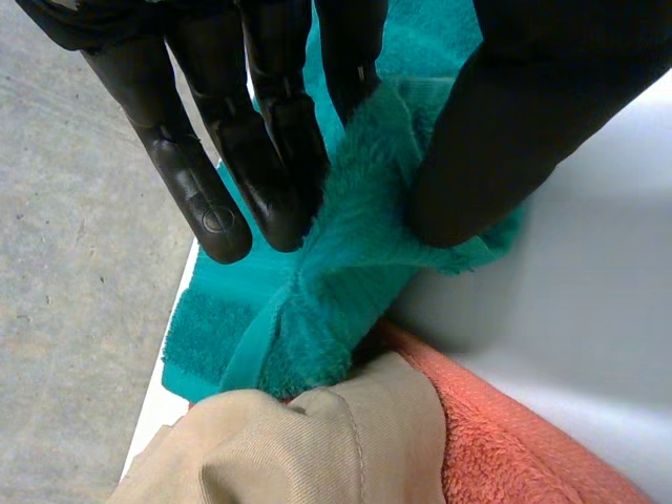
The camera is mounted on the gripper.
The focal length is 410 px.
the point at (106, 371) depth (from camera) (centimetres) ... 55.1
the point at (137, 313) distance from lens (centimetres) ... 57.6
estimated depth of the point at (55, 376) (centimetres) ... 52.1
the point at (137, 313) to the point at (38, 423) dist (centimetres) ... 17.1
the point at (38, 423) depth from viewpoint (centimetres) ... 50.9
